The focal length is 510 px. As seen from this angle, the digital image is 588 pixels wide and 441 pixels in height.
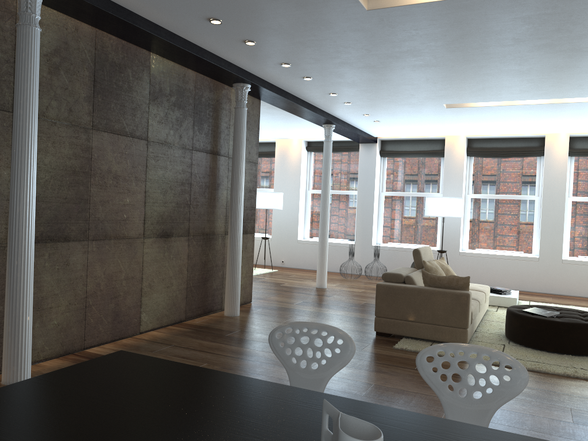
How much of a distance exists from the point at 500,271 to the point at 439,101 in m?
4.29

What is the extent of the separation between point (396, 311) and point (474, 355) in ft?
3.04

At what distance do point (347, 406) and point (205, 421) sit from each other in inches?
18.2

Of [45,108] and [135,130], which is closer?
[45,108]

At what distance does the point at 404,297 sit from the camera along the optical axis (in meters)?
5.54

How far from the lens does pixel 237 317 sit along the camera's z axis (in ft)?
20.6

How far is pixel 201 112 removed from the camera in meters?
6.04

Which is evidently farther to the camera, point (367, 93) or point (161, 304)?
point (367, 93)

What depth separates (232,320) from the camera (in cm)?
615

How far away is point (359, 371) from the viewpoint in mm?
4370

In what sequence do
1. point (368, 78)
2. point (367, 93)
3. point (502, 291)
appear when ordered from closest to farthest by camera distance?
point (368, 78) < point (367, 93) < point (502, 291)

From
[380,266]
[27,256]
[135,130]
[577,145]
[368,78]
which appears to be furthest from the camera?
[380,266]

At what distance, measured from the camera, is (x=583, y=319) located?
536 centimetres

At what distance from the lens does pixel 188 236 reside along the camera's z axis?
19.4 feet

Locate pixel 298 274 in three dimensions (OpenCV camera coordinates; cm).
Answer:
(9, 115, 1077)

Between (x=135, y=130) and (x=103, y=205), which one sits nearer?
(x=103, y=205)

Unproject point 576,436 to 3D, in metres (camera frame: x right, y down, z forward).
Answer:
(1.81, 1.38, 3.25)

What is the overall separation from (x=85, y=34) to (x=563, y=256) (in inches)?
359

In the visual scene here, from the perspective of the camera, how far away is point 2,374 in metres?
3.72

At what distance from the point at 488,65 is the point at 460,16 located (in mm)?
1475

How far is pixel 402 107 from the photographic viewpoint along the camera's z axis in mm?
7759

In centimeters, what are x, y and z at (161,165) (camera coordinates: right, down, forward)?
(-142, -59, 544)

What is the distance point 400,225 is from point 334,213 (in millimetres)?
1569
